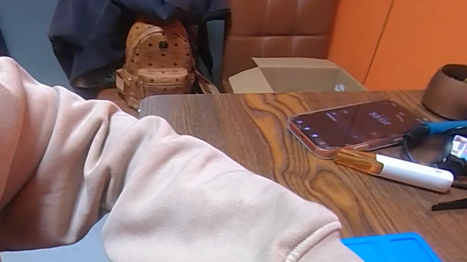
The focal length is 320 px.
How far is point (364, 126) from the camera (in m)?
0.382
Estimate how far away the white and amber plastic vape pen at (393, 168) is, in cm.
32.6
